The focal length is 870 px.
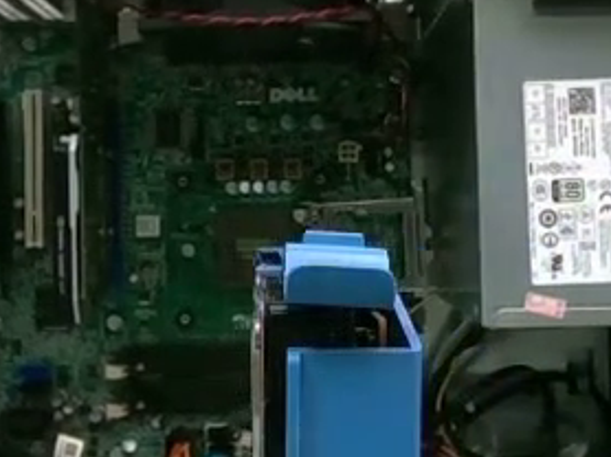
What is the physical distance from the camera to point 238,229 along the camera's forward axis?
1.551 feet

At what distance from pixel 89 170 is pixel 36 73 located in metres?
0.095

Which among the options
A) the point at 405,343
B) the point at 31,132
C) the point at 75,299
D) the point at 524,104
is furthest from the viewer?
the point at 31,132

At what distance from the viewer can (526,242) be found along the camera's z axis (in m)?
0.334

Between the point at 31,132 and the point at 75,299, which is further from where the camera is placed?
the point at 31,132

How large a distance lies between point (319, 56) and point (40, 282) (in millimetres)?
197

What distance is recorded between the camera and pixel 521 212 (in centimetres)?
33.4

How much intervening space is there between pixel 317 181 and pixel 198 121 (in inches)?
2.85

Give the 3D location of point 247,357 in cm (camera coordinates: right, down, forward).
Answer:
(-3.2, 6.9, 47.2)

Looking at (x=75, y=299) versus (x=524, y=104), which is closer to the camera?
(x=524, y=104)

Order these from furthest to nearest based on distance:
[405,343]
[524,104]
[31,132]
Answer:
1. [31,132]
2. [524,104]
3. [405,343]

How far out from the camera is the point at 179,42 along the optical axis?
0.370 metres

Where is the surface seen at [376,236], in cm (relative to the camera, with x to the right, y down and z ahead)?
(3.8, 0.4, 47.2)

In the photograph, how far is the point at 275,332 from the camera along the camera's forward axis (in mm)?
138

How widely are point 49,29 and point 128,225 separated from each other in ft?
0.383

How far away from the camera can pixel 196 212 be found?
0.473m

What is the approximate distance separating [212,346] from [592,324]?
0.699 feet

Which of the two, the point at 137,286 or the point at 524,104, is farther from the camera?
the point at 137,286

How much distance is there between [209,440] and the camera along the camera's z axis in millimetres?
461

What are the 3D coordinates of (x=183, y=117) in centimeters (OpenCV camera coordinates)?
(-6.7, -6.1, 47.2)

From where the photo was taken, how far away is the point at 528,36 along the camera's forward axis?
13.08 inches

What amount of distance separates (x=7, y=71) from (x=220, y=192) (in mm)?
137

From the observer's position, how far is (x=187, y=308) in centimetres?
47.3
